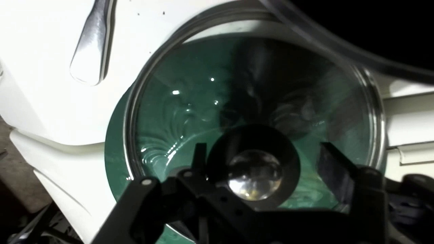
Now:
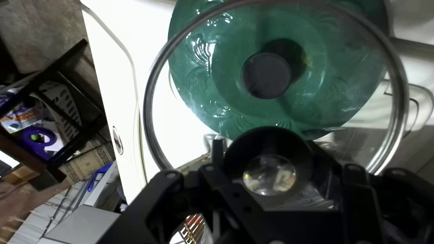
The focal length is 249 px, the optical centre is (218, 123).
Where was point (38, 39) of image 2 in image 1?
hidden
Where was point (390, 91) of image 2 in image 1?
[408, 161]
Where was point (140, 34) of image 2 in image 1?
[86, 188]
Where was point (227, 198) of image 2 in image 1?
on the gripper
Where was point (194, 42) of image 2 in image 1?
hidden
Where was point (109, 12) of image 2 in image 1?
[52, 171]
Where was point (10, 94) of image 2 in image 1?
[21, 242]
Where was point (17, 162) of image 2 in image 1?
out of view
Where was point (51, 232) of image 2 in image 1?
out of view
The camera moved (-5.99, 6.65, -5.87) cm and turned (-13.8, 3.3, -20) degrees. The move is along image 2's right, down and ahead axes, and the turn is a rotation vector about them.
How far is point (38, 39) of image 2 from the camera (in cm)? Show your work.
In image 1: hidden, so can't triangulate
Depth by eye ≈ 142.0 cm
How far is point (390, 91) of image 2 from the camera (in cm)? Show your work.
In image 1: (408, 161)
Lens distortion: small
With the camera's turn undone = (408, 161) rotated by (13.8, -3.3, 20) degrees = (368, 157)
Parallax in y = 157 - 91 = 66 px
Pixels from centre = 157 - 123 = 34 px
Depth = (focal length * move down - pixels from centre * move ahead) / parallax = (249 * 6.65 - 34 * (-5.87)) / 66 = (1655.85 - (-199.58)) / 66 = 1855.43 / 66 = 28.1 cm
